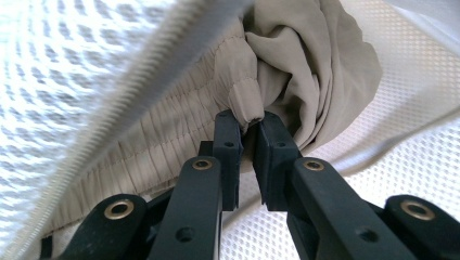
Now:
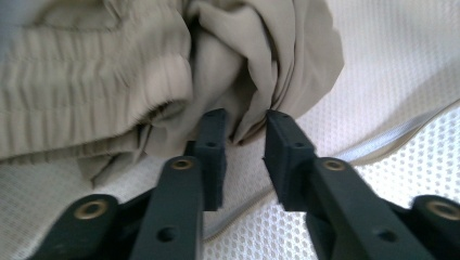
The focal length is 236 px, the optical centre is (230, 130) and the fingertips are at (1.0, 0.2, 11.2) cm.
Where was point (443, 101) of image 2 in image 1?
[408, 128]
